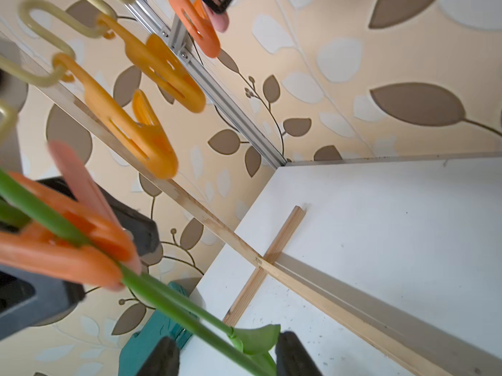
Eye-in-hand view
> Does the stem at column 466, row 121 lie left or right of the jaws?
Right.
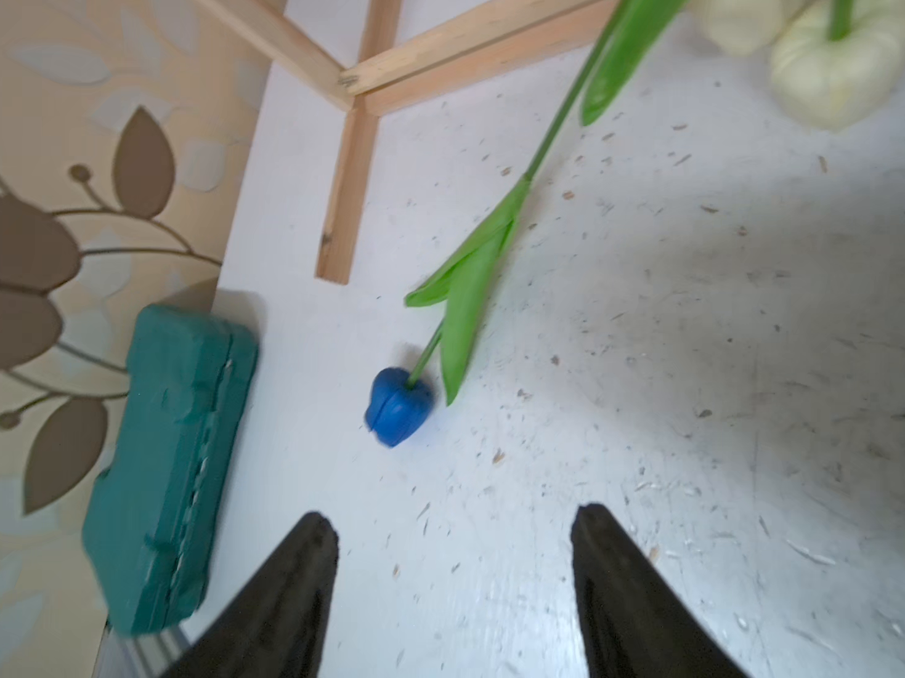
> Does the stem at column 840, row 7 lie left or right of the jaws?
Right.
